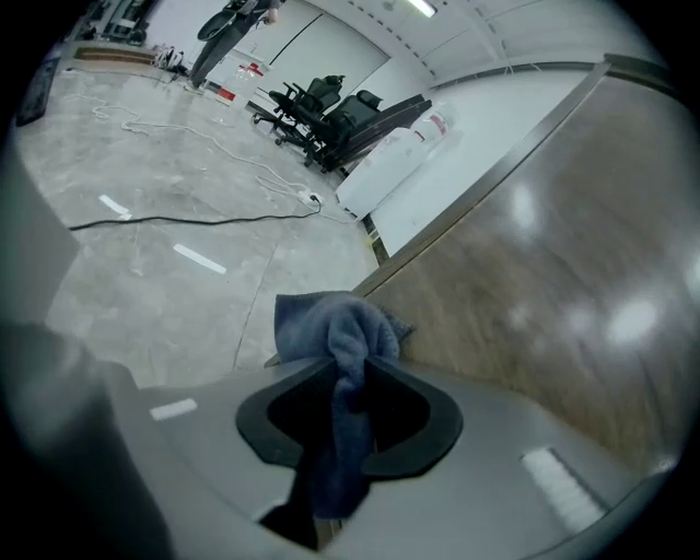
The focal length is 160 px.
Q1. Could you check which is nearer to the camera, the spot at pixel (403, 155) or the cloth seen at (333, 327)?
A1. the cloth seen at (333, 327)

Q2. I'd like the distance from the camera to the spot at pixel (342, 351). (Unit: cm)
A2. about 9.7 centimetres

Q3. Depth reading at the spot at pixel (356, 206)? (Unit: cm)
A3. about 132.6 centimetres

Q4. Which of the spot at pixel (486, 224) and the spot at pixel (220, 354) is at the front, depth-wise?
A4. the spot at pixel (486, 224)

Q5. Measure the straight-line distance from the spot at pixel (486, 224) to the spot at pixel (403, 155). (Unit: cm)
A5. about 136.5 centimetres

